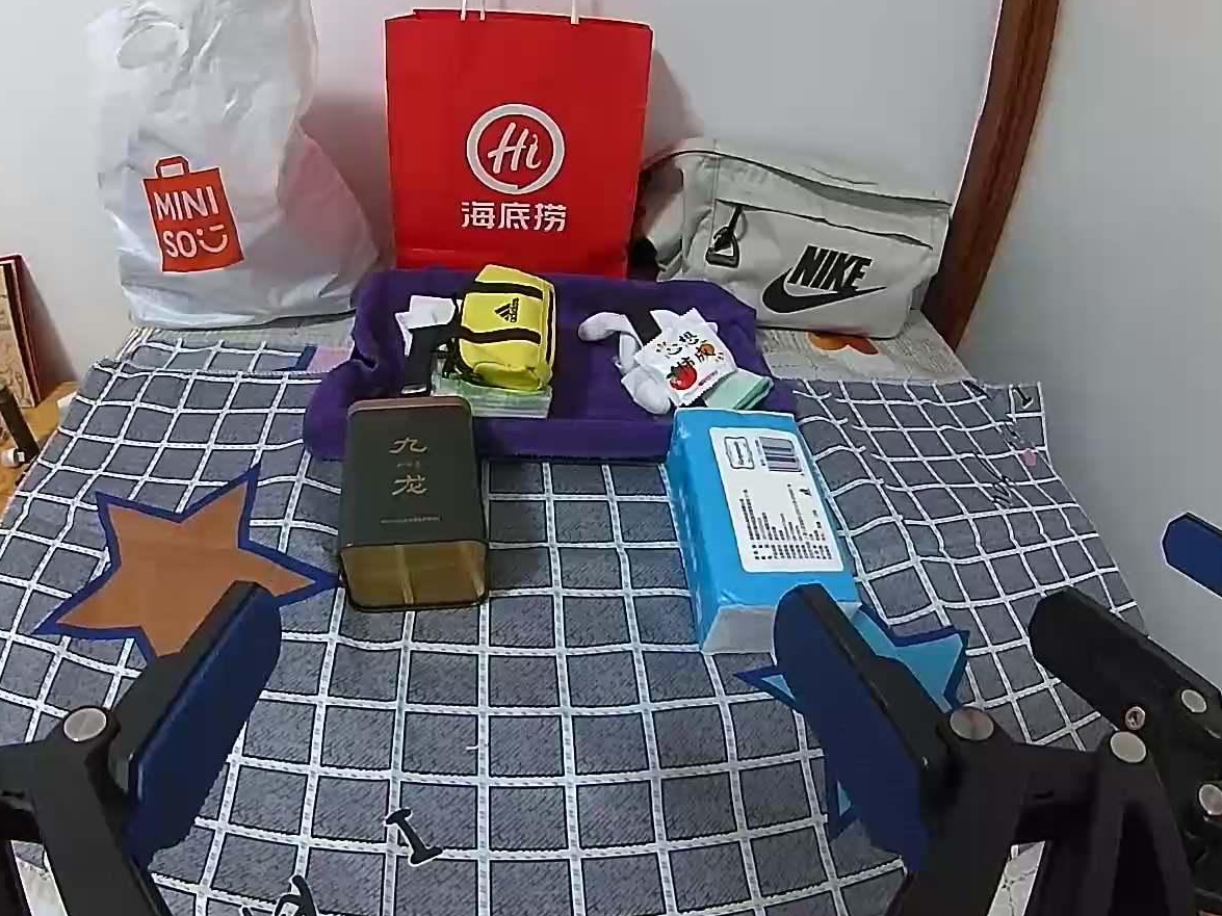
Starting at the brown star in the picture, which direction, right or left, leads horizontally to the yellow pouch? Right.
Which is horizontally closer to the image's left edge, the brown star or the yellow pouch? The brown star.
